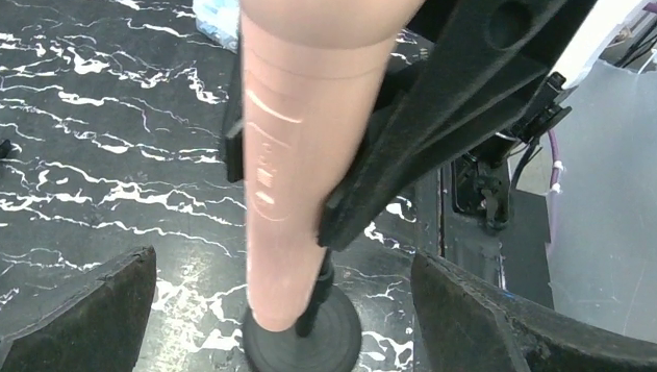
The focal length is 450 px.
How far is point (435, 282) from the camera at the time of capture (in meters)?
0.128

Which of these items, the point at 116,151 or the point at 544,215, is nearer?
the point at 116,151

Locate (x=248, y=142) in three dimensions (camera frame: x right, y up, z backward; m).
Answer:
(-0.022, 0.012, -0.123)

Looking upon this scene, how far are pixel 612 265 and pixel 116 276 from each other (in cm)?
57.0

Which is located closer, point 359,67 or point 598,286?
point 359,67

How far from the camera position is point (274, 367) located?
1.271 ft

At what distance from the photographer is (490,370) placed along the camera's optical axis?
0.094 metres

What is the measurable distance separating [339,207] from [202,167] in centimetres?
38.4

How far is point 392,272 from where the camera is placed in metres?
0.470

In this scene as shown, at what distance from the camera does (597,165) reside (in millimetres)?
614

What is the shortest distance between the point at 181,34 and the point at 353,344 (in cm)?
44.4

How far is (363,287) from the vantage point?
1.490 feet

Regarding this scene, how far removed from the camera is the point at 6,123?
462mm

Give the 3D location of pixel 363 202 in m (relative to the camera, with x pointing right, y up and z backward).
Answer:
(0.010, -0.005, -0.131)

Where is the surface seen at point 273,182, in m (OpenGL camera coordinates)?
(-0.016, 0.001, -0.128)

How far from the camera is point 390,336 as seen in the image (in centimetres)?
43.4

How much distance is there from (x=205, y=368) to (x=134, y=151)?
24.4 centimetres

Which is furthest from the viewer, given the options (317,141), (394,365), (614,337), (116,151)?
(116,151)

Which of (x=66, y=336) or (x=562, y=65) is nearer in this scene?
(x=66, y=336)

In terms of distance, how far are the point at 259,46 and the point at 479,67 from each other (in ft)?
0.157

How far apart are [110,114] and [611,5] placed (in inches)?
19.61

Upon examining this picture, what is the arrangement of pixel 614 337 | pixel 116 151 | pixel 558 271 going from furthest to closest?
pixel 558 271, pixel 116 151, pixel 614 337

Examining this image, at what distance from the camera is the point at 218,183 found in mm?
479
